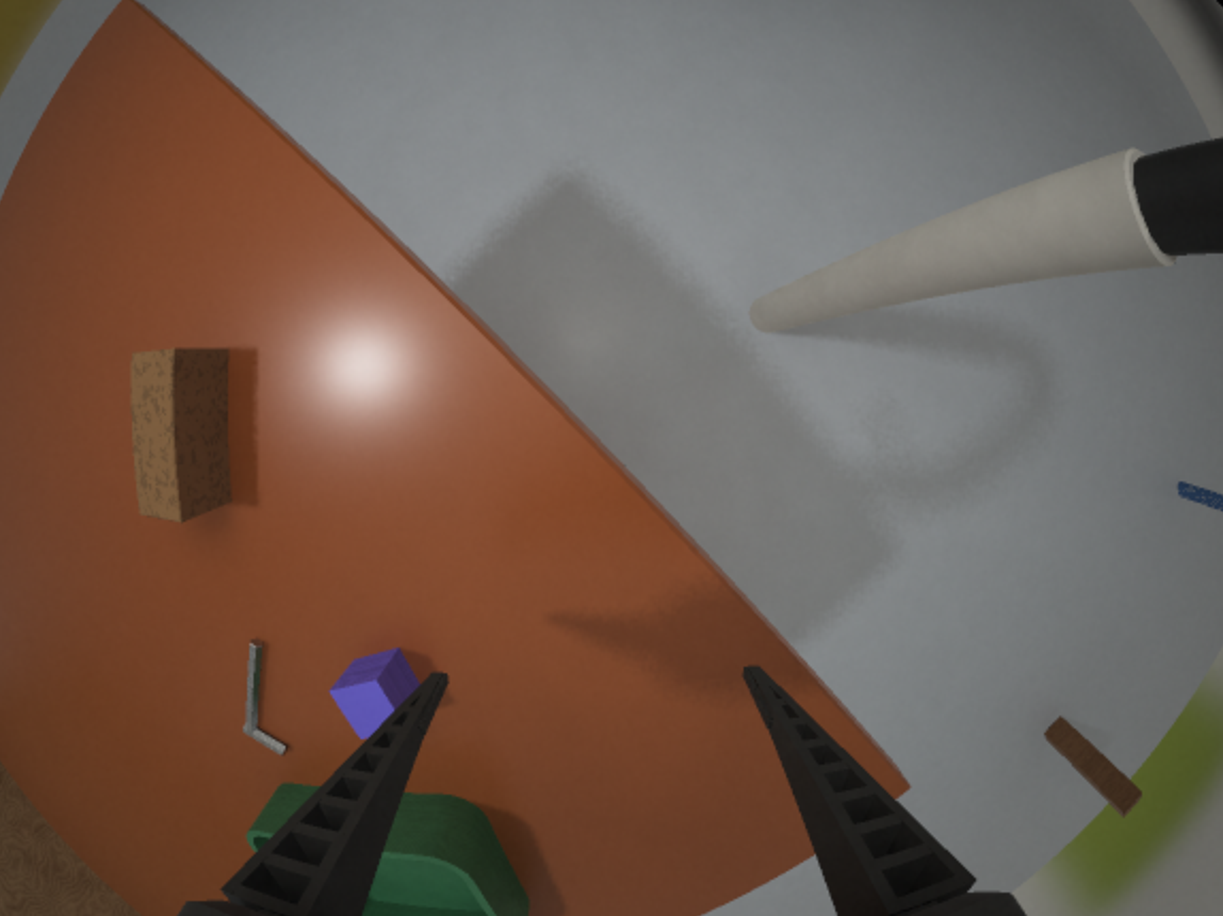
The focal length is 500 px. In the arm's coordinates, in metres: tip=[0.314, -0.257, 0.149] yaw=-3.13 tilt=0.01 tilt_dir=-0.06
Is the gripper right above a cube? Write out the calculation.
Cube: pixel (373, 689)
Spot straight below the gripper: (596, 602)
Error right in the image ≈ -0.103 m
Error up in the image ≈ -0.032 m
Image right, in the arm's axes = (cos(yaw), sin(yaw)) = (cos(-3.13), sin(-3.13)) = (-1.000, -0.012)
Image up, in the arm's axes = (-sin(yaw), cos(yaw)) = (0.012, -1.000)
Move = error right × image right + error up × image up = -0.103 × (-1.000, -0.012) + (-0.032) × (0.012, -1.000) = (0.103, 0.033) m
Target = tip + move = (0.314, -0.257) + (0.103, 0.033) = (0.417, -0.224) m
Distance to move = √(0.103² + 0.033²) = 0.108 m
Lined up (within 0.02 m)? 0.108 ≥ 0.02, so no
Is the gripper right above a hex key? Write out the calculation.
Hex key: pixel (254, 701)
Spot straight below the gripper: (596, 602)
Error right in the image ≈ -0.213 m
Error up in the image ≈ -0.074 m
Image right, in the arm's axes = (cos(yaw), sin(yaw)) = (cos(-3.13), sin(-3.13)) = (-1.000, -0.012)
Image up, in the arm's axes = (-sin(yaw), cos(yaw)) = (0.012, -1.000)
Move = error right × image right + error up × image up = -0.213 × (-1.000, -0.012) + (-0.074) × (0.012, -1.000) = (0.212, 0.077) m
Target = tip + move = (0.314, -0.257) + (0.212, 0.077) = (0.526, -0.180) m
Distance to move = √(0.212² + 0.077²) = 0.226 m
Lined up (within 0.02 m)? 0.226 ≥ 0.02, so no
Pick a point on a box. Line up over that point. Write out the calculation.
Box: pixel (180, 431)
Spot straight below the gripper: (596, 602)
Error right in the image ≈ -0.186 m
Error up in the image ≈ 0.093 m
Image right, in the arm's axes = (cos(yaw), sin(yaw)) = (cos(-3.13), sin(-3.13)) = (-1.000, -0.012)
Image up, in the arm's axes = (-sin(yaw), cos(yaw)) = (0.012, -1.000)
Move = error right × image right + error up × image up = -0.186 × (-1.000, -0.012) + 0.093 × (0.012, -1.000) = (0.187, -0.091) m
Target = tip + move = (0.314, -0.257) + (0.187, -0.091) = (0.501, -0.348) m
Distance to move = √(0.187² + (-0.091)²) = 0.208 m
Lined up before moving (within 0.02 m)? 0.208 ≥ 0.02, so no
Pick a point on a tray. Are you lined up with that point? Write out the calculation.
Tray: pixel (431, 891)
Spot straight below the gripper: (596, 602)
Error right in the image ≈ -0.134 m
Error up in the image ≈ -0.258 m
Image right, in the arm's axes = (cos(yaw), sin(yaw)) = (cos(-3.13), sin(-3.13)) = (-1.000, -0.012)
Image up, in the arm's axes = (-sin(yaw), cos(yaw)) = (0.012, -1.000)
Move = error right × image right + error up × image up = -0.134 × (-1.000, -0.012) + (-0.258) × (0.012, -1.000) = (0.131, 0.260) m
Target = tip + move = (0.314, -0.257) + (0.131, 0.260) = (0.445, 0.003) m
Distance to move = √(0.131² + 0.260²) = 0.291 m
Lined up (within 0.02 m)? 0.291 ≥ 0.02, so no
